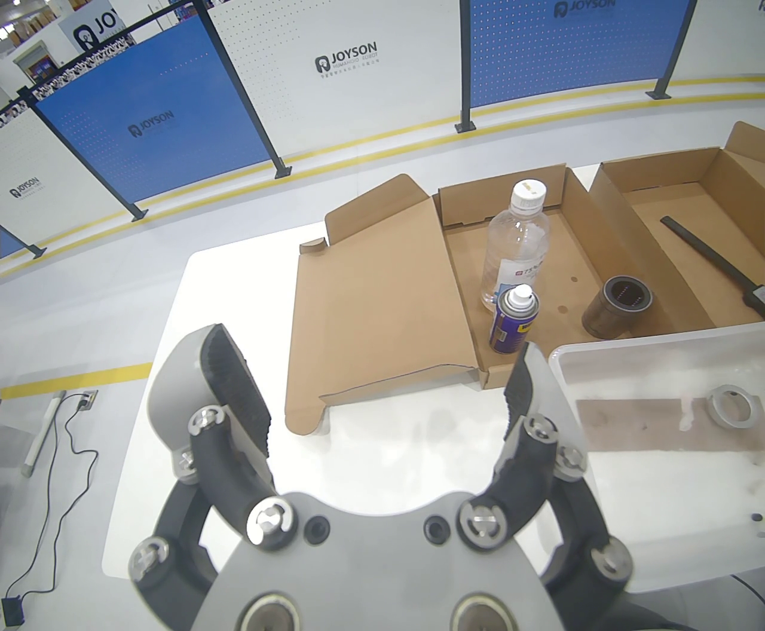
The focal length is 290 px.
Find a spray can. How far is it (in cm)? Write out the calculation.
Location: (513, 316)
Edge pixels: (494, 315), (531, 323)
Size in the image = sqrt((531 - 494)^2 + (323 - 315)^2) = 38 px
Physical size ≈ 3.9 cm
Depth = focal length * physical size / size in the image = 290 * 3.9 / 38 = 29.8 cm
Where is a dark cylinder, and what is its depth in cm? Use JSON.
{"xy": [618, 304], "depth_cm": 30.9}
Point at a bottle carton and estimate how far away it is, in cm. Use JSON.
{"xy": [453, 203], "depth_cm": 47.6}
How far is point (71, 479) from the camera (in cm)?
131.3
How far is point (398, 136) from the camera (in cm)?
219.2
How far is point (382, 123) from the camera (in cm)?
212.1
